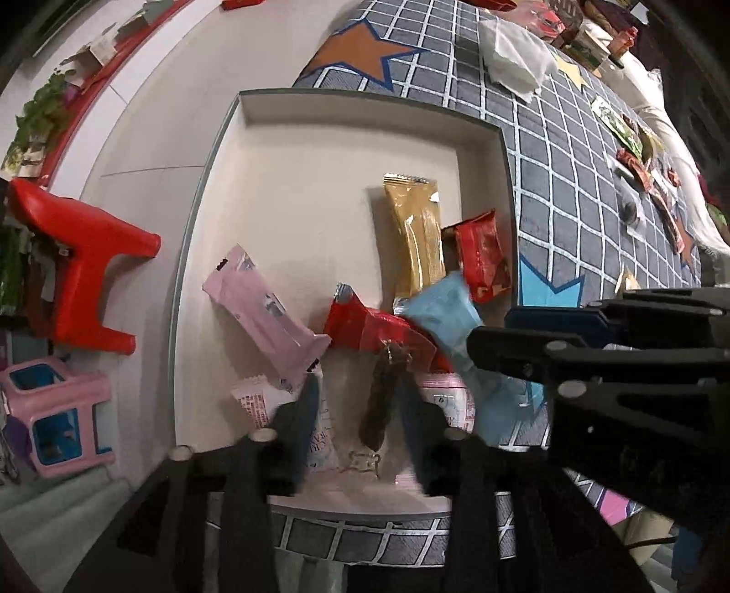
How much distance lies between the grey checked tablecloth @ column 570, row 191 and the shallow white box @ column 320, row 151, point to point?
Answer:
~0.253m
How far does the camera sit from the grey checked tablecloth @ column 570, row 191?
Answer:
~0.214m
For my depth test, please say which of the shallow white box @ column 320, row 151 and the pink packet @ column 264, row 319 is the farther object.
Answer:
the shallow white box
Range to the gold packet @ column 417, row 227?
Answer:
~0.179m
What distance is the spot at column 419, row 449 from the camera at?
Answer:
~0.077m
